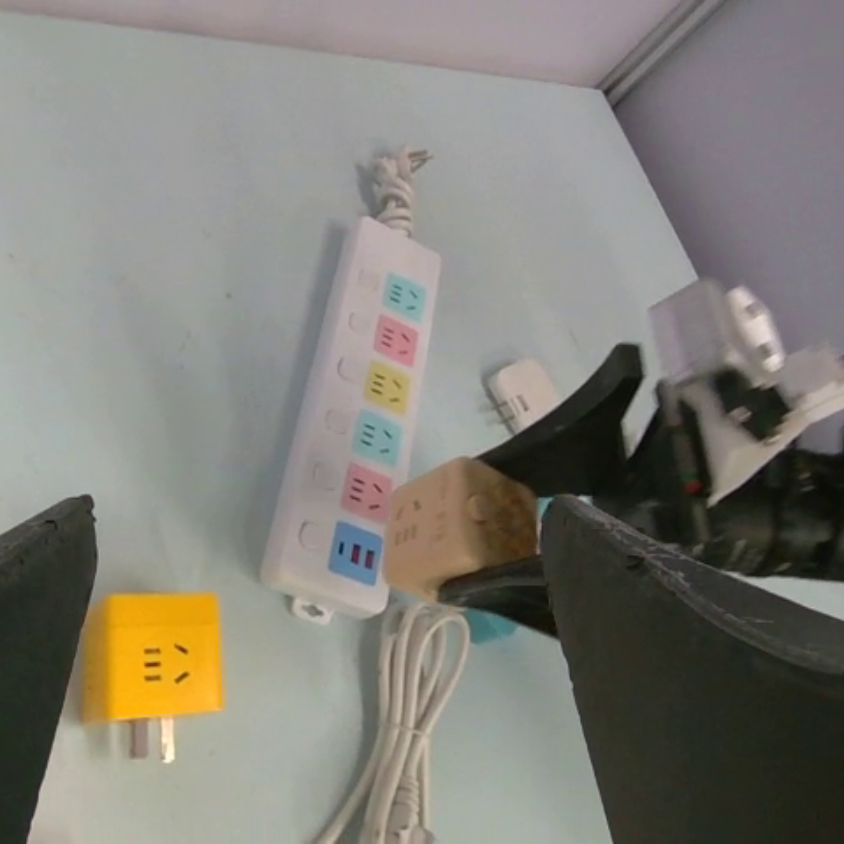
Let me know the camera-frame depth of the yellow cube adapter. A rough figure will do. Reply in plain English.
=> It's 0.37 metres away.
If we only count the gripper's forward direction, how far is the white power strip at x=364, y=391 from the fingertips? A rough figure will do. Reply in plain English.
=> 0.27 metres from the fingertips.
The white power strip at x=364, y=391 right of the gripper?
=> yes
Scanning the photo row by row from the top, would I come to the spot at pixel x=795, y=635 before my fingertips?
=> No.
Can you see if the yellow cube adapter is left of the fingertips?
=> yes
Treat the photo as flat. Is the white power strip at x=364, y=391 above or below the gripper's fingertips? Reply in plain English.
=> The white power strip at x=364, y=391 appears above the gripper's fingertips in the photo.
